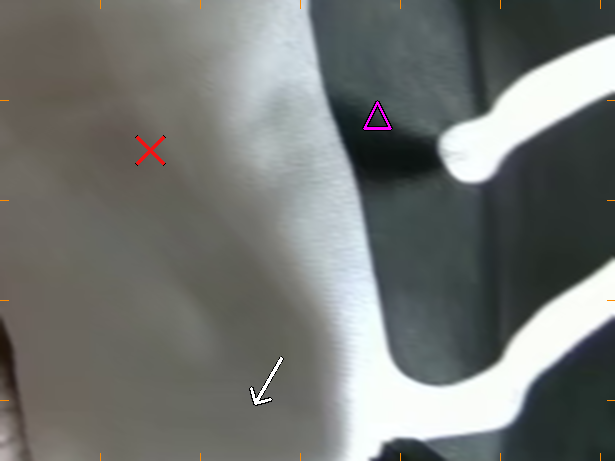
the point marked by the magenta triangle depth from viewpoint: 11.0 cm.
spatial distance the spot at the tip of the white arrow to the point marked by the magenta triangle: 3.7 cm.
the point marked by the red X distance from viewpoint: 10.7 cm.
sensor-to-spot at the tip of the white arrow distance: 11.7 cm.
